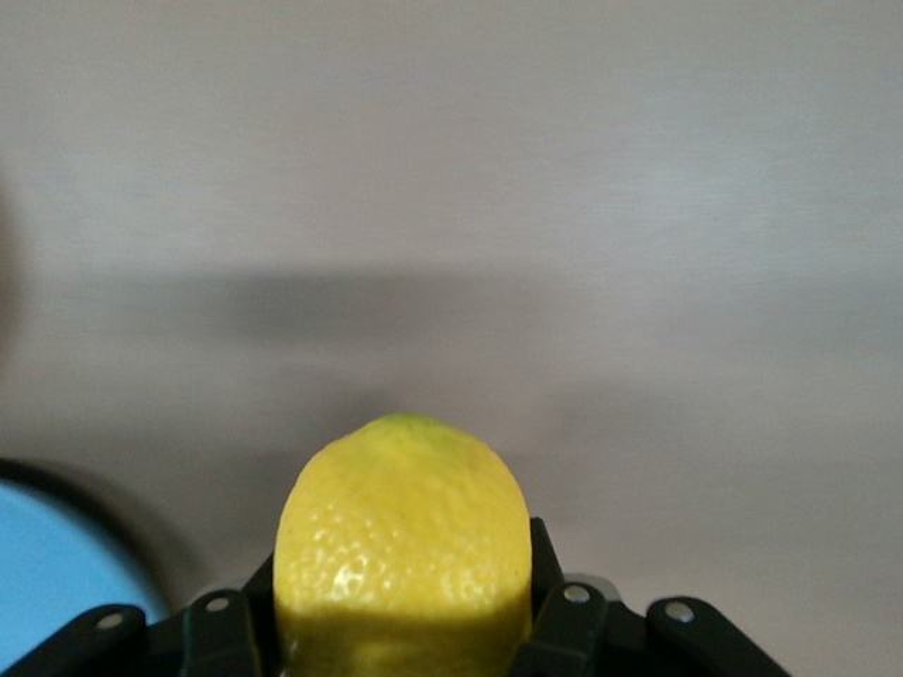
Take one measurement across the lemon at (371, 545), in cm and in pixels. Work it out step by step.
Physical size ≈ 5.8 cm
Endpoints: (275, 545), (529, 545)
Size in pixels = 529 - 275 = 254 px
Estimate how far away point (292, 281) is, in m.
0.23
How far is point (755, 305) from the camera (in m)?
0.21
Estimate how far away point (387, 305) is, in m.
0.23
